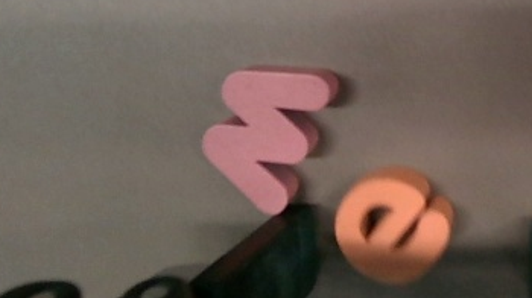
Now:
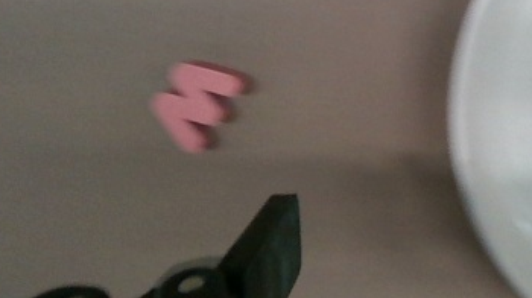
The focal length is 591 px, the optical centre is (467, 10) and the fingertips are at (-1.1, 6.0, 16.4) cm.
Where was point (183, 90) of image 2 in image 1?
[247, 115]
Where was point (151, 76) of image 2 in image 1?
[199, 102]
